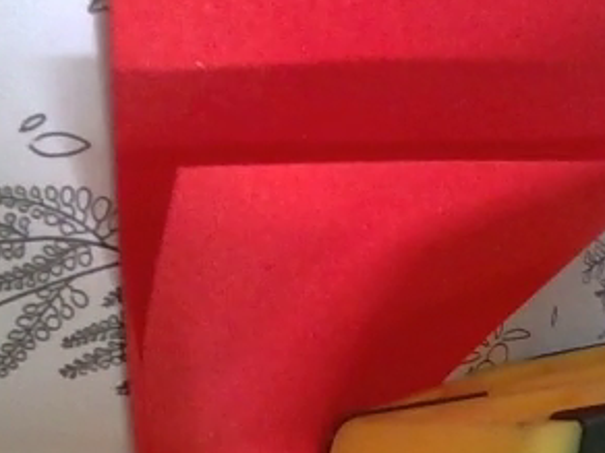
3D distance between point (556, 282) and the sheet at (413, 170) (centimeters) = 4
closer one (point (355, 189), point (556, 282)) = point (355, 189)
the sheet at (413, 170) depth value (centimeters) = 11
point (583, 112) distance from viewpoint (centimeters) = 13
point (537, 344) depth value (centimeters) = 14
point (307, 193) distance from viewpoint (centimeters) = 10
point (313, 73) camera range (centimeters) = 10
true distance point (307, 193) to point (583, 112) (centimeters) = 6
